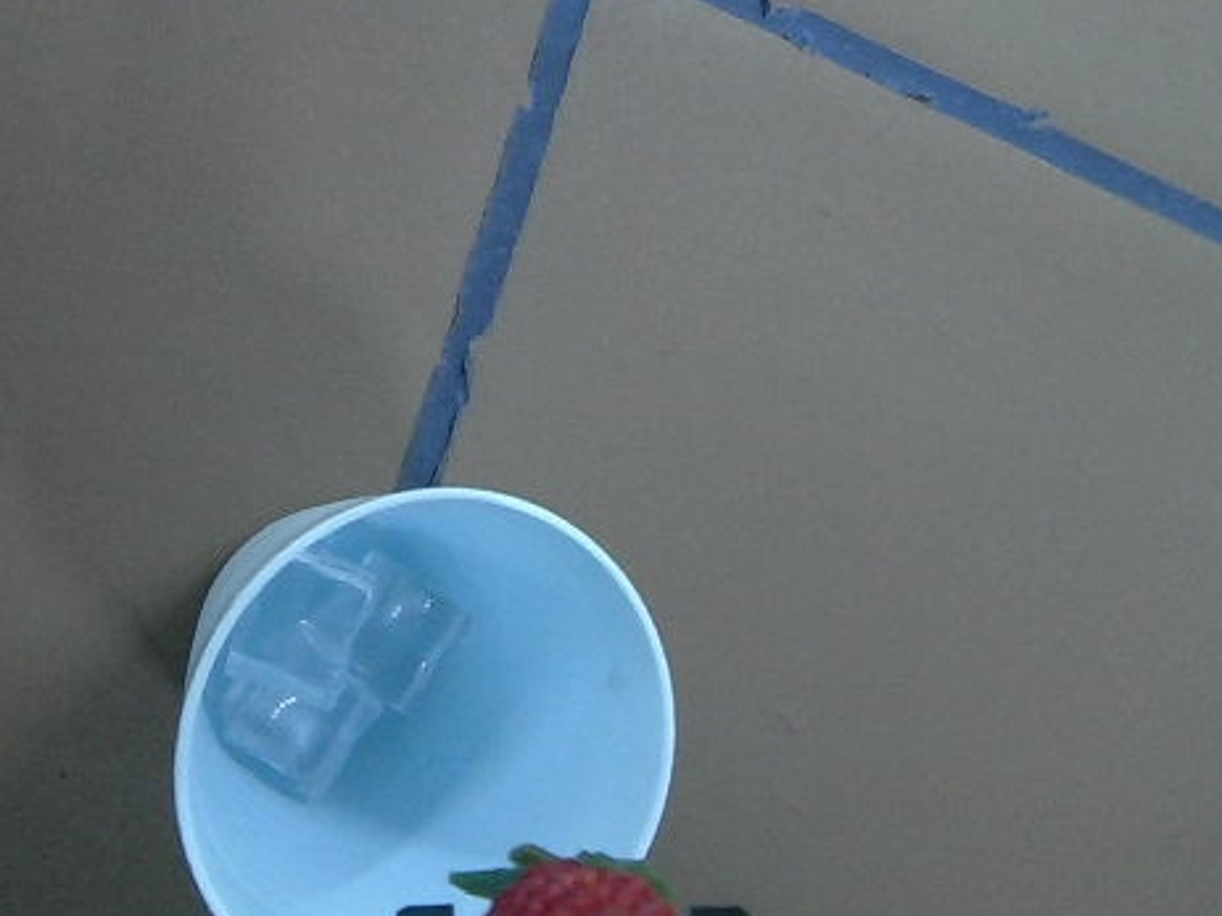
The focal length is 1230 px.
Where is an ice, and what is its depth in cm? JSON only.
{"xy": [341, 642], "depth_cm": 25.4}
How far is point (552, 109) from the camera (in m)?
0.28
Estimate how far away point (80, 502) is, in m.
0.25
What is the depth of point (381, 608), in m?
0.26
